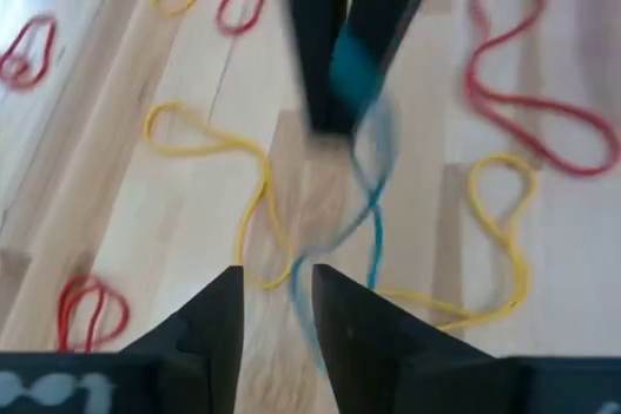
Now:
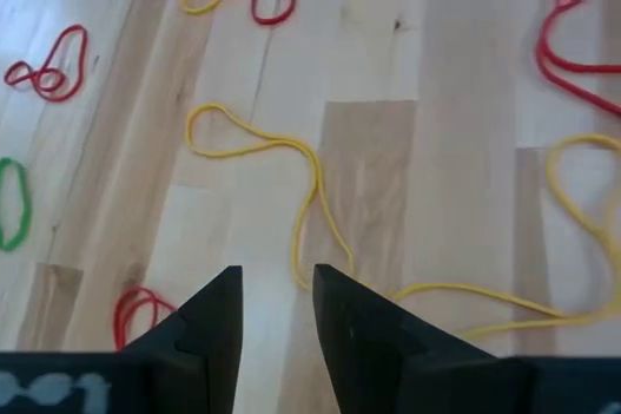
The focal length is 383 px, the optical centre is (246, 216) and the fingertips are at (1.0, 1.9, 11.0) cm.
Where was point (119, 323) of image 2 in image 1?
[63, 309]
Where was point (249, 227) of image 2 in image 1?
[198, 221]
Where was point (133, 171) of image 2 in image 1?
[90, 162]
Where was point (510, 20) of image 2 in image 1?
[446, 50]
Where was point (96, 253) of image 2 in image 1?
[46, 239]
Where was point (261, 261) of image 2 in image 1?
[206, 254]
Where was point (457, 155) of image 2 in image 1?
[393, 166]
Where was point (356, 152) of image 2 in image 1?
[303, 158]
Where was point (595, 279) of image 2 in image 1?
[499, 283]
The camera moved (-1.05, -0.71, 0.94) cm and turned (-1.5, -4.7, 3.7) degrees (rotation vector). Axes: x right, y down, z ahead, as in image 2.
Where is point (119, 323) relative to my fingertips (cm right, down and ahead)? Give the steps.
Match in image 1: (63, 309)
Lens distortion: small
Without the rotation = (63, 309) rotated by (1.5, 4.7, -3.7) degrees = (107, 306)
Disparity in y = 306 - 323 = -17 px
Pixels from centre = 306 - 216 = 90 px
Depth = (focal length * move down - pixels from centre * move ahead) / disparity = (383 * (-0.71) - 90 * 0.94) / (-17) = (-271.93 - 84.6) / (-17) = -356.53 / (-17) = 21.0 cm
Right of the camera = (x - centre x) * depth / focal length = (119 - 246) * 21.0 / 383 = -7.0 cm
Down from the camera = (y - centre y) * depth / focal length = (323 - 216) * 21.0 / 383 = 5.9 cm
From the fingertips = (right, down, depth) - fingertips = (-7.0, 5.9, 21.0) - (1.0, 1.9, 11.0) = (-8.0, 4.0, 10.0) cm
Between the fingers? no
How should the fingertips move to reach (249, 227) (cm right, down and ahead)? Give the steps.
Match in image 1: (198, 221)
Lens distortion: small
Without the rotation = (198, 221) rotated by (1.5, 4.7, -3.7) degrees = (230, 213)
Disparity in x = 230 - 249 = -19 px
Pixels from centre = 230 - 246 = -16 px
Depth = (focal length * move right - pixels from centre * move ahead) / disparity = (383 * (-1.05) - (-16) * 0.94) / (-19) = (-402.15 - (-15.04)) / (-19) = -387.11 / (-19) = 20.4 cm
Right of the camera = (x - centre x) * depth / focal length = (249 - 246) * 20.4 / 383 = 0.2 cm
Down from the camera = (y - centre y) * depth / focal length = (227 - 216) * 20.4 / 383 = 0.6 cm
From the fingertips = (right, down, depth) - fingertips = (0.2, 0.6, 20.4) - (1.0, 1.9, 11.0) = (-0.8, -1.3, 9.4) cm
Between the fingers? no
